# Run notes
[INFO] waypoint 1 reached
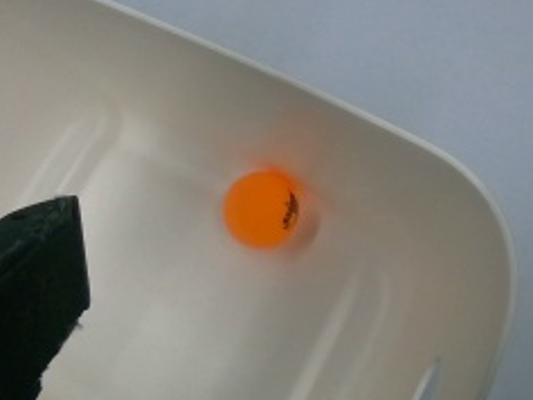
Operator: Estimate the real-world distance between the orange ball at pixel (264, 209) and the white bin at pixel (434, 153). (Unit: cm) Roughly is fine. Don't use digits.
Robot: Fourteen centimetres
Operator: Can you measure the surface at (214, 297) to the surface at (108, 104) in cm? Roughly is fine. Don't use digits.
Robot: Fourteen centimetres
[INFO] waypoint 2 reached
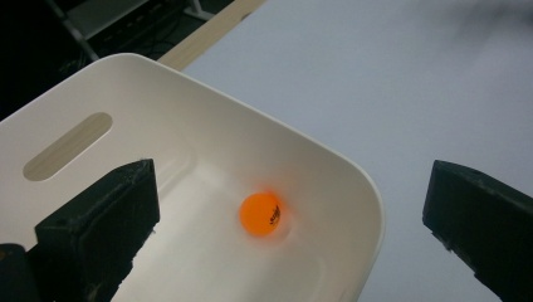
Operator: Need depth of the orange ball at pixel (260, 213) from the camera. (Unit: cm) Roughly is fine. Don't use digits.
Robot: Twenty-six centimetres
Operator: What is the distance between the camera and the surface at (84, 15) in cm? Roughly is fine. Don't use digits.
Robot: One hundred forty-five centimetres
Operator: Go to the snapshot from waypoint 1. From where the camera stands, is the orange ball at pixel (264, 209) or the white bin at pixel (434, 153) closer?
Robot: The white bin
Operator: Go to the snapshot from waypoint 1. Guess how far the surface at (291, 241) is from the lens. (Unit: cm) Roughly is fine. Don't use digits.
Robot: Twenty-eight centimetres
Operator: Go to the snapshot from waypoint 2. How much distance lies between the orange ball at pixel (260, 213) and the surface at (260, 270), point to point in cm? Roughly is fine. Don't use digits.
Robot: Six centimetres
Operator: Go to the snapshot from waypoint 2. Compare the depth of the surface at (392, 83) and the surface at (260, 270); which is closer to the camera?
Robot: The surface at (260, 270)
